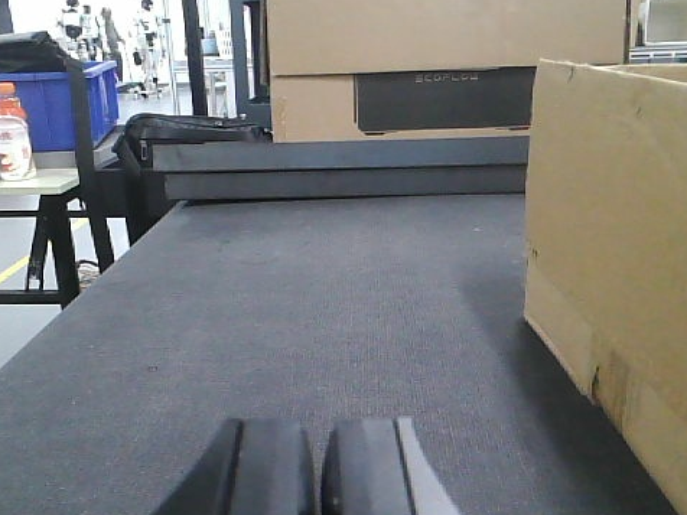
- Depth of pixel column 97, row 391 from the viewer?
(A) 106 centimeters
(B) 23 centimeters
(C) 50 centimeters
(D) 11 centimeters
- (C)
- Depth-wise, which is further back, pixel column 456, row 140 or pixel column 136, row 501?
(A) pixel column 456, row 140
(B) pixel column 136, row 501
- (A)
- How far away from the viewer does pixel column 651, row 462 sit?
(A) 38 centimeters
(B) 57 centimeters
- (A)
- Which one is more distant from the lens: pixel column 23, row 45 or pixel column 290, row 452?
(A) pixel column 290, row 452
(B) pixel column 23, row 45
- (B)
- Guess how far pixel column 162, row 387 is from the lens.
(A) 23 centimeters
(B) 50 centimeters
(C) 11 centimeters
(D) 5 centimeters
- (B)
- What is the distance between pixel column 290, row 452 and pixel column 456, row 140, measured point to point?
(A) 92 centimeters
(B) 168 centimeters
- (A)
